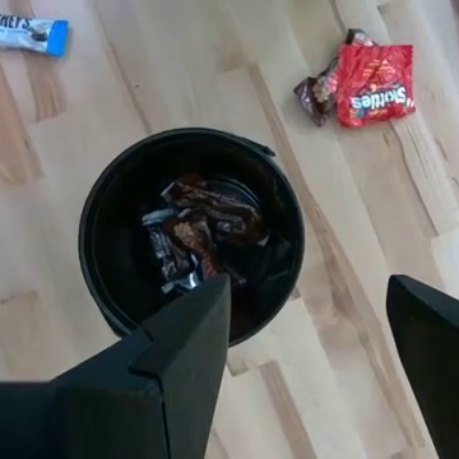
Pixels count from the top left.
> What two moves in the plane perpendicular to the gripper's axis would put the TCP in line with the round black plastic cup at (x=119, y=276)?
Left by 13.5 cm, down by 8.9 cm
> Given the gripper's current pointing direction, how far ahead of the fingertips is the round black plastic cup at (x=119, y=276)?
18.5 cm
